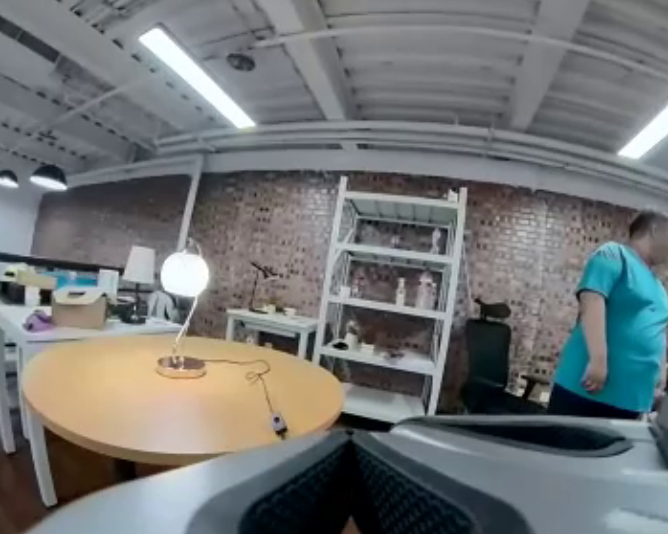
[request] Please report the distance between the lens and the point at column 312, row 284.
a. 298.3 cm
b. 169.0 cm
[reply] a. 298.3 cm
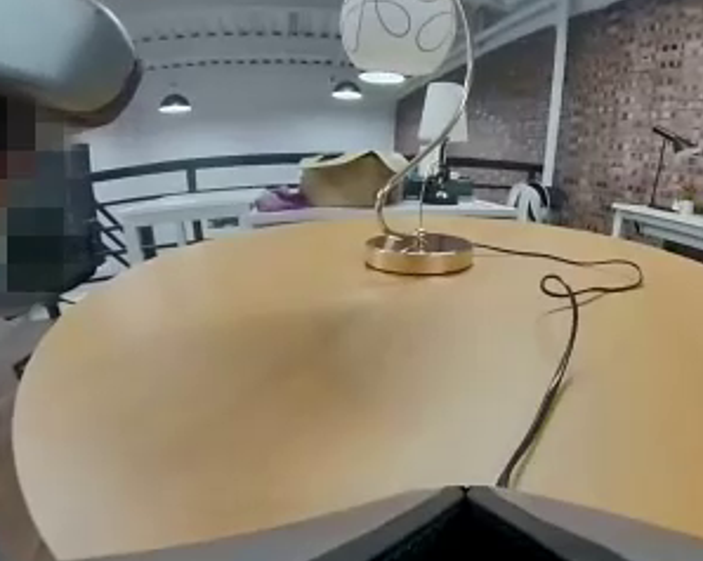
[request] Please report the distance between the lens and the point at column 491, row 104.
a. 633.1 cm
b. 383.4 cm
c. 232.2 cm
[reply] b. 383.4 cm
